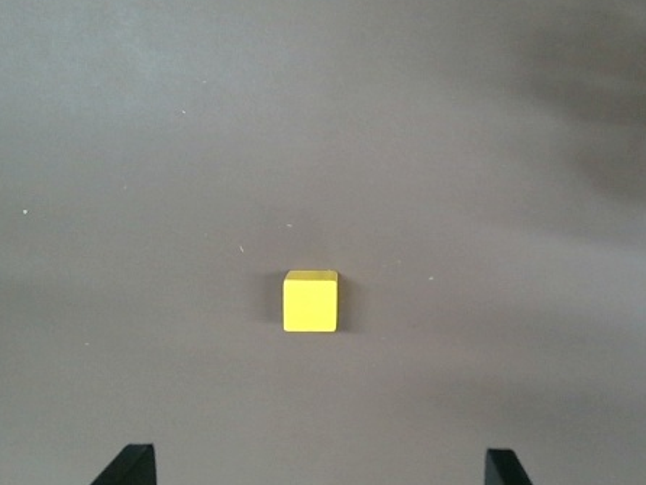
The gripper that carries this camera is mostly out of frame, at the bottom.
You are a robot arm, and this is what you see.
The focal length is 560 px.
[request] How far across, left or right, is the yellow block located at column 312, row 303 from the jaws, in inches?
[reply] Left: 1.3 in
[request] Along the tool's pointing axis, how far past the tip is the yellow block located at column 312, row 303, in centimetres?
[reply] 35.8 cm
